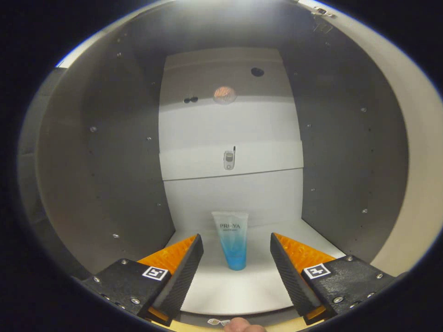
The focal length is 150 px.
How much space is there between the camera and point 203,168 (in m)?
0.346

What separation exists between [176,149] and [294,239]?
36.1 cm

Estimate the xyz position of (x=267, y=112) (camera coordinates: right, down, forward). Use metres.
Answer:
(0.108, -0.152, 0.335)

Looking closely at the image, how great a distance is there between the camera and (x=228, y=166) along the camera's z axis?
34.3cm

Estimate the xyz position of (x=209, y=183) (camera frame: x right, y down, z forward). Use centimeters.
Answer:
(-2.9, 4.8, 34.8)

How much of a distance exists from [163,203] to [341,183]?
37.9 centimetres

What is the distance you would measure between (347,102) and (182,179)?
0.374m

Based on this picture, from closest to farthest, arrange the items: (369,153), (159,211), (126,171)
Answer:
(369,153), (126,171), (159,211)

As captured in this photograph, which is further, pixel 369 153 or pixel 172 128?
pixel 172 128

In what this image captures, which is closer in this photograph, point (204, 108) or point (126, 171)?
point (126, 171)

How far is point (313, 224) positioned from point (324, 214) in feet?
0.201

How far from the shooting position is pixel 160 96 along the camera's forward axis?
346 mm

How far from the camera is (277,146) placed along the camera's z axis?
0.336 meters

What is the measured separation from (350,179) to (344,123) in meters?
0.101

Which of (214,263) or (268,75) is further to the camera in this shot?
(268,75)

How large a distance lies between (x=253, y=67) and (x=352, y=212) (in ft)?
1.486

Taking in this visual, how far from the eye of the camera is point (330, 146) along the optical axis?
0.712 ft

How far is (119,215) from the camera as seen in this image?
178mm

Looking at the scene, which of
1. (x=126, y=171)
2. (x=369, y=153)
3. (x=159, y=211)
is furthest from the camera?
(x=159, y=211)

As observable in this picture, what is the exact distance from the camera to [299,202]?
1.128 feet

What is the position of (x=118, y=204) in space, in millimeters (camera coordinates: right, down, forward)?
(-158, 63, 183)

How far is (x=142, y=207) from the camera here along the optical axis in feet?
0.821

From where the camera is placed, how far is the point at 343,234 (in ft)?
0.564
